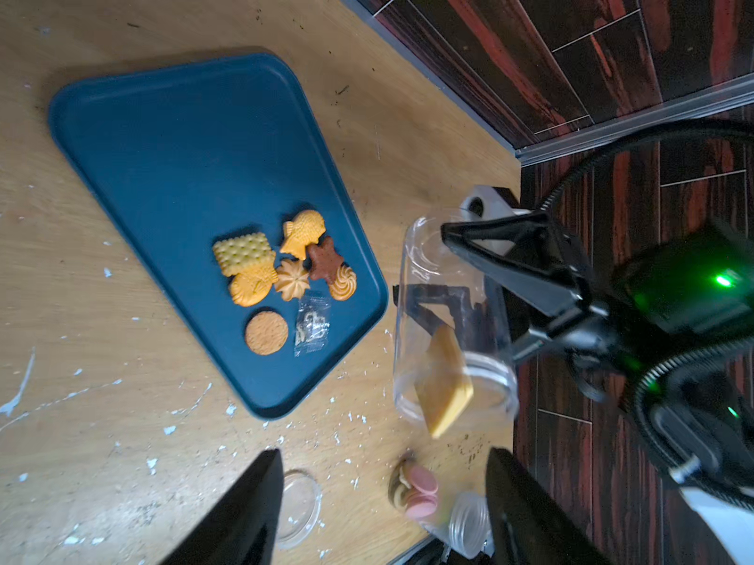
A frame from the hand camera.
(1) how much to nudge the hand left or right for the brown star
Measure in centimeters. Use signs: + is right.
Solution: -6.3
(2) If the end effector should aim straight at the blue tray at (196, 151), what in-plane move is needed (centimeters)? Use signs: + is right and up.
Solution: (-16.6, 6.0)
(3) What is the Euclidean distance from the gripper fingertips to the tan cookie at (266, 330) (centimeters)?
Solution: 25.6
(4) How much farther forward along the gripper's axis is the blue tray than the fingertips (centimeters)?
Solution: 24.7
(5) How far to go forward till I'm level with the brown star (centimeters)?
Solution: 27.3
